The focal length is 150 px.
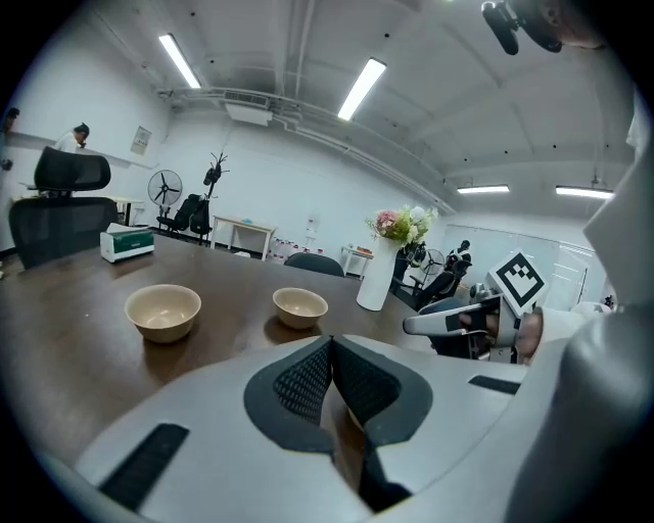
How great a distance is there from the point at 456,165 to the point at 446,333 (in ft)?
16.061

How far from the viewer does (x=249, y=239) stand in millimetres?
3052

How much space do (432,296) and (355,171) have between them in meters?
3.126

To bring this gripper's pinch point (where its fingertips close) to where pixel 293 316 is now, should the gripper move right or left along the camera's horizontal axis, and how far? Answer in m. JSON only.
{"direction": "left", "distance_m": 0.069}

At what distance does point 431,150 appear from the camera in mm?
2855

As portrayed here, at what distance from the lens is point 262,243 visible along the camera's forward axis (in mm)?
3127

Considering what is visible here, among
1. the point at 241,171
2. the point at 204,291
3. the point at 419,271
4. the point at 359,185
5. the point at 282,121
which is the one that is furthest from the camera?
the point at 419,271

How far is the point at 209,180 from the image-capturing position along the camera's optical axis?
72.82 inches

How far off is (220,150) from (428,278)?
6.184 meters

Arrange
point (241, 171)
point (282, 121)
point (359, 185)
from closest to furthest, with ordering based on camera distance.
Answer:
point (282, 121) < point (241, 171) < point (359, 185)

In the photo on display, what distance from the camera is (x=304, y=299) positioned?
0.362 m

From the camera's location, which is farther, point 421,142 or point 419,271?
point 419,271

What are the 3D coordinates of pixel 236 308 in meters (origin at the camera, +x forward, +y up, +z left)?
(0.284, -0.102, 0.189)

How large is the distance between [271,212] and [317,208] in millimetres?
980

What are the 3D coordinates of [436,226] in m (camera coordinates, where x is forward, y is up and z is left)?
(4.103, 1.026, -3.326)

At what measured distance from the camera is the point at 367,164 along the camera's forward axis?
331.9 cm

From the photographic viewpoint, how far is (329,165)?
312.8cm

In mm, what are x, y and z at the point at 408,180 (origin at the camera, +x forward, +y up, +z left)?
(3086, 1828, -1839)

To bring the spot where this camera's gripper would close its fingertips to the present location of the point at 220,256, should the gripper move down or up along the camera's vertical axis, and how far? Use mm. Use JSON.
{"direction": "up", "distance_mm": 64}

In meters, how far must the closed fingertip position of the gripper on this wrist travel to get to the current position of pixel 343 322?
0.276

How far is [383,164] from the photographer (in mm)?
2859

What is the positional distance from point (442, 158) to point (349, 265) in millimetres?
3644

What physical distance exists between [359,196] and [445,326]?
3.663 metres

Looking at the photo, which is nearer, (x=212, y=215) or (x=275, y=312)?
(x=275, y=312)

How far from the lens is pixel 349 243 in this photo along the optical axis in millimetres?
3545

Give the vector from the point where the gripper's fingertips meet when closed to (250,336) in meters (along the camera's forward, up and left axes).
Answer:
(0.119, -0.076, 0.138)
